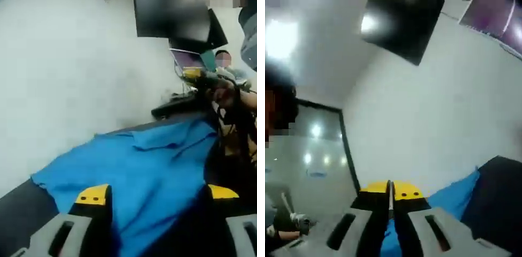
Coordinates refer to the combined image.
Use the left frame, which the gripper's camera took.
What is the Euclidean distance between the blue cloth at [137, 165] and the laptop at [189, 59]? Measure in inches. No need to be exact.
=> approximately 26in
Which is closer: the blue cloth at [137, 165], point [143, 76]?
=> the blue cloth at [137, 165]
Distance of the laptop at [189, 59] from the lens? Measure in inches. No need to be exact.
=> approximately 24in
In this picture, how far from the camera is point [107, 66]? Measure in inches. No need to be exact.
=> approximately 39in
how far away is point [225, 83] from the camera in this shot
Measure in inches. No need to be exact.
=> approximately 11in
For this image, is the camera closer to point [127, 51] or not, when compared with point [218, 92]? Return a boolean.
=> false
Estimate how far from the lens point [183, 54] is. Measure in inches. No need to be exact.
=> approximately 23in
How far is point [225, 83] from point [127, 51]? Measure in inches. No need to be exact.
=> approximately 46in
